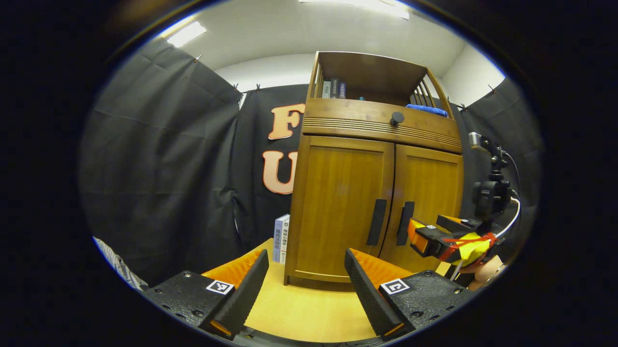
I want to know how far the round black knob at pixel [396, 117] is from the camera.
About 35.0 cm.
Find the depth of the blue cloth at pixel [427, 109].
About 38.0 cm.
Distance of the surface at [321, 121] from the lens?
About 42.9 cm.
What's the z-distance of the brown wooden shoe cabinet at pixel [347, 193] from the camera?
About 40.0 cm.
